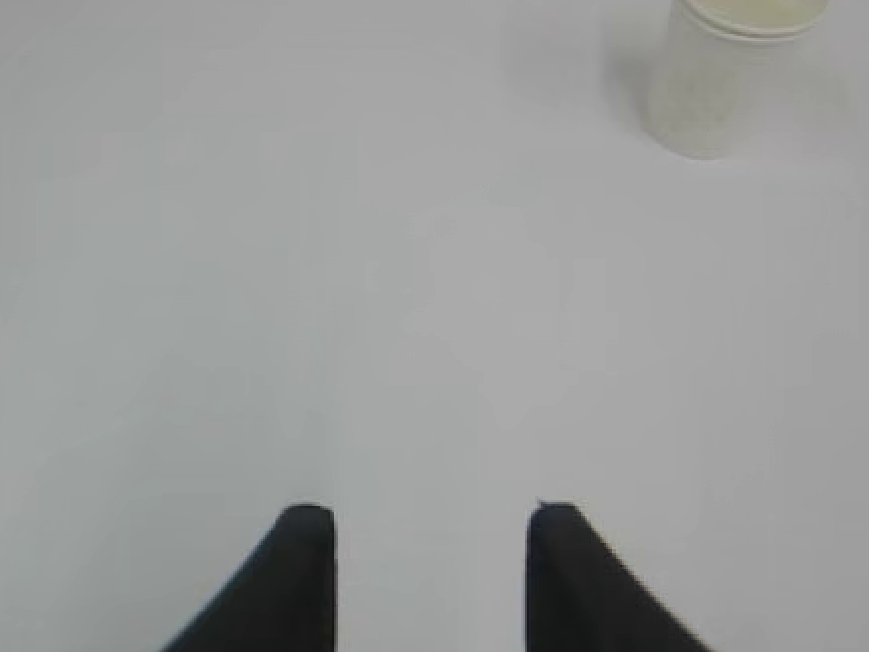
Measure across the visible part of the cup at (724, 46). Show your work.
Actual size ≈ 5.8 cm
Endpoints: (670, 12), (775, 78)
Size in the image = √((775 − 670)² + (78 − 12)²) = 124 px
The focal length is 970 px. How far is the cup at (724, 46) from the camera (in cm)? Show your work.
Distance from the camera = focal length × actual size ÷ size in the image = 970 × 5.8 ÷ 124 = 45.4 cm
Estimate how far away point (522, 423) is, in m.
0.40
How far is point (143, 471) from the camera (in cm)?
37.0
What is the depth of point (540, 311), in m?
0.43
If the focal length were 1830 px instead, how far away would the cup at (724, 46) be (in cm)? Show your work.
Distance from the camera = focal length × actual size ÷ size in the image = 1830 × 5.8 ÷ 124 = 85.6 cm
